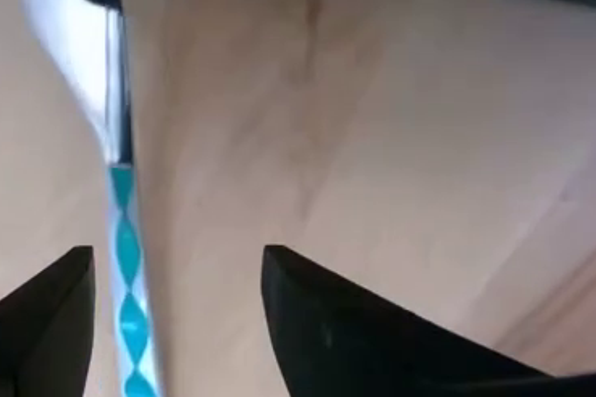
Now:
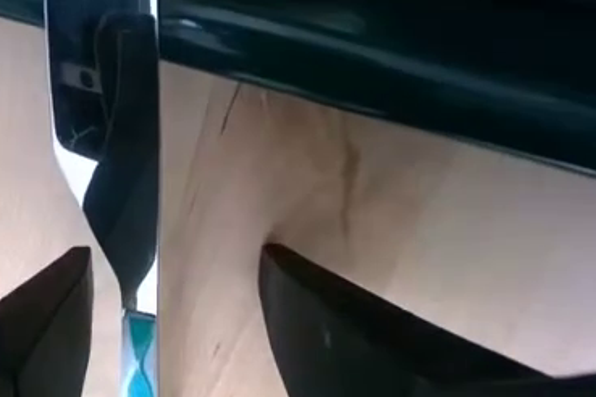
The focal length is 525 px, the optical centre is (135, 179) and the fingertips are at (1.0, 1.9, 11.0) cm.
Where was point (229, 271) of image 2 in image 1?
[204, 129]
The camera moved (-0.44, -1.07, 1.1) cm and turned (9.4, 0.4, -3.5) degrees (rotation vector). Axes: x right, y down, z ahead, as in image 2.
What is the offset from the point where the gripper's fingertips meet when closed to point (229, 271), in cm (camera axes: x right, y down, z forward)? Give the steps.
In image 1: (204, 129)
Lens distortion: small
Corrected for the turn = (204, 129) rotated by (-9.4, -0.4, 3.5) degrees = (200, 219)
Shift in y = 219 - 271 = -52 px
Pixels from centre = 219 - 179 = 40 px
Depth = (focal length * move down - pixels from centre * move ahead) / shift = (525 * (-1.07) - 40 * 1.1) / (-52) = (-561.75 - 44) / (-52) = -605.75 / (-52) = 11.6 cm
Right of the camera = (x - centre x) * depth / focal length = (229 - 135) * 11.6 / 525 = 2.1 cm
Down from the camera = (y - centre y) * depth / focal length = (271 - 179) * 11.6 / 525 = 2.0 cm
From the fingertips = (right, down, depth) - fingertips = (2.1, 2.0, 11.6) - (1.0, 1.9, 11.0) = (1.1, 0.1, 0.6) cm
Would closing now pinch that exact spot? maybe
